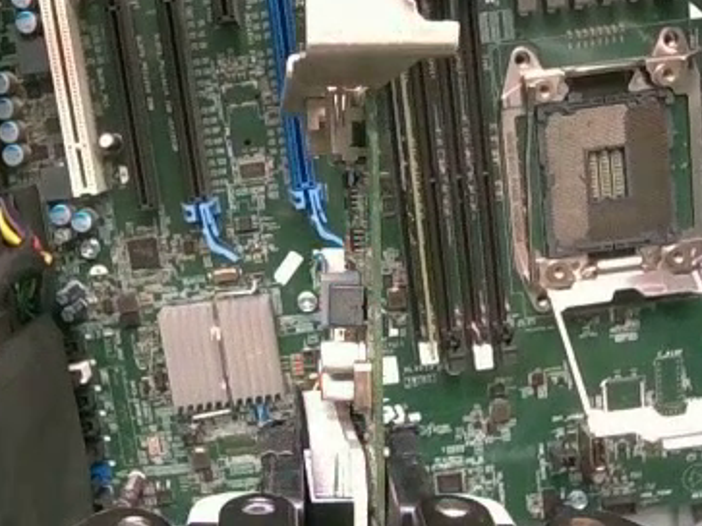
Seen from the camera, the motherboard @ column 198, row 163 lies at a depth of 28.0 cm.
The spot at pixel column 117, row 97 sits 28.1 cm from the camera.
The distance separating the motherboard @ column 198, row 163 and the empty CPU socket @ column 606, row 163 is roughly 15.6 cm.
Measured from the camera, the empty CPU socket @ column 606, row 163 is 29.8 cm away.
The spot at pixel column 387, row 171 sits 29.4 cm from the camera.
